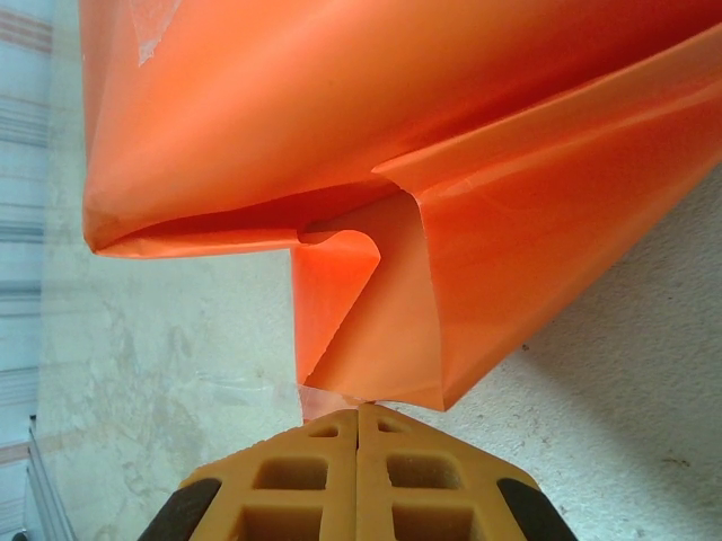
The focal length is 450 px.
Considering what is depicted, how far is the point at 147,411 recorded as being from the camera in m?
0.283

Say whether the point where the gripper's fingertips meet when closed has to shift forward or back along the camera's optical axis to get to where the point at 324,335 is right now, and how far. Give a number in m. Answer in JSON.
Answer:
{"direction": "forward", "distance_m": 0.035}

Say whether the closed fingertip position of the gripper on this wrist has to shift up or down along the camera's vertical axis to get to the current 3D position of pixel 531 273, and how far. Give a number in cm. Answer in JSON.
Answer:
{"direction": "up", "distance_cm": 3.3}

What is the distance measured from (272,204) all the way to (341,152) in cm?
3.3

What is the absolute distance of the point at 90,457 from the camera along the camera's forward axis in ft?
1.238

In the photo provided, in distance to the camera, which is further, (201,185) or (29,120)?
(29,120)

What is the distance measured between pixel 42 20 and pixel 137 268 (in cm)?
39.7

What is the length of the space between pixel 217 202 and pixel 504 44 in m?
0.063

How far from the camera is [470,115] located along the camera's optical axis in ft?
0.236

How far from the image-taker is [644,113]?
0.071m

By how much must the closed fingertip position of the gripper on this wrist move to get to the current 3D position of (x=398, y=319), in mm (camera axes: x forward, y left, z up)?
(22, -10, 20)

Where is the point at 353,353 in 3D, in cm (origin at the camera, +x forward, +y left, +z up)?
(12.4, 0.1, -2.4)

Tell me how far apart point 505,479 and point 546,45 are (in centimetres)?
6.2

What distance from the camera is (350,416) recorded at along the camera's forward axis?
0.280 feet

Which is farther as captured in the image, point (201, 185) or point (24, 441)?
point (24, 441)

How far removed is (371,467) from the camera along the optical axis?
67mm

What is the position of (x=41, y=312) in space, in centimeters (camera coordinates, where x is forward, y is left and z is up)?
(55.9, 40.3, -5.7)

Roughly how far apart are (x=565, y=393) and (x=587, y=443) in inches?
0.43

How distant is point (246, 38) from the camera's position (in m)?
0.071

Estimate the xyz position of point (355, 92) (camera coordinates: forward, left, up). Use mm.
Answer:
(68, 0, 27)

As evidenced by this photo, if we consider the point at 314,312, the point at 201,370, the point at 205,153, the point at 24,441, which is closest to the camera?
the point at 205,153

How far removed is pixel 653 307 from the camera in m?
0.088

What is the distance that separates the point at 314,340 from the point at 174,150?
0.069 metres

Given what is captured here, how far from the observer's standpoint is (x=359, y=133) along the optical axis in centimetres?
7.5

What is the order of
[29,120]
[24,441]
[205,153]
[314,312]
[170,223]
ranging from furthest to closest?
[24,441] > [29,120] > [314,312] > [170,223] > [205,153]

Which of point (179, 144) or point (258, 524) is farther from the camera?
point (179, 144)

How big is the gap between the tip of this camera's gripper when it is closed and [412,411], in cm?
4.0
